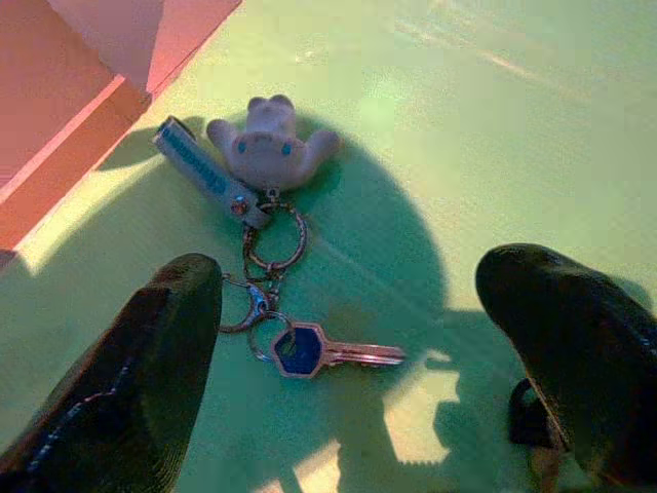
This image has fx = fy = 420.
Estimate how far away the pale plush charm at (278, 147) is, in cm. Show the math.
True size ≈ 3.5 cm
Edge pixels: (246, 115), (310, 179)
Apparent size = √((310 − 246)² + (179 − 115)²) = 91 px
Depth = focal length × true size ÷ apparent size = 420 × 3.5 ÷ 91 = 16.2 cm
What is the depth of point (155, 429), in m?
0.065
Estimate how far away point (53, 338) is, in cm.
16.6
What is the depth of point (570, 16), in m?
0.179
